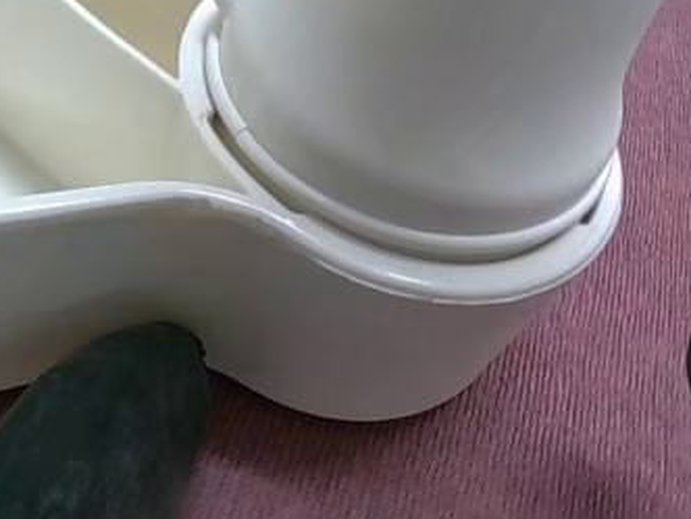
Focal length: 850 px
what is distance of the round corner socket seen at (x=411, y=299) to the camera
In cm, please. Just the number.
8.3

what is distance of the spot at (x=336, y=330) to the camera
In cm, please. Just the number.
9.0

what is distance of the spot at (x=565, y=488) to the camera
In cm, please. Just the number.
11.7

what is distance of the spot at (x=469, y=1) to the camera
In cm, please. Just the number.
6.8

